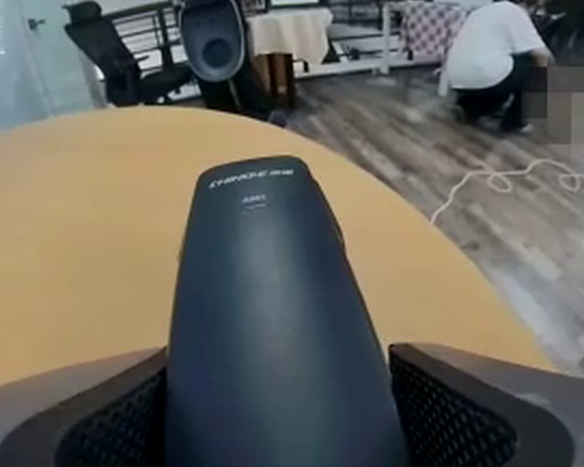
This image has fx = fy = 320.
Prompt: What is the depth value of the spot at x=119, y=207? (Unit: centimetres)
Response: 22.9 cm

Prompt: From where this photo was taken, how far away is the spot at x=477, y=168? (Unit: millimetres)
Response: 1594 mm

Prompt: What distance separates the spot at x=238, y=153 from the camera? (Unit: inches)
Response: 11.0 in

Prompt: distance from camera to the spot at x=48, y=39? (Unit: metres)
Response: 1.581 m

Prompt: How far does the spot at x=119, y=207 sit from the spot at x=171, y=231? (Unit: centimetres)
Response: 6.0 cm

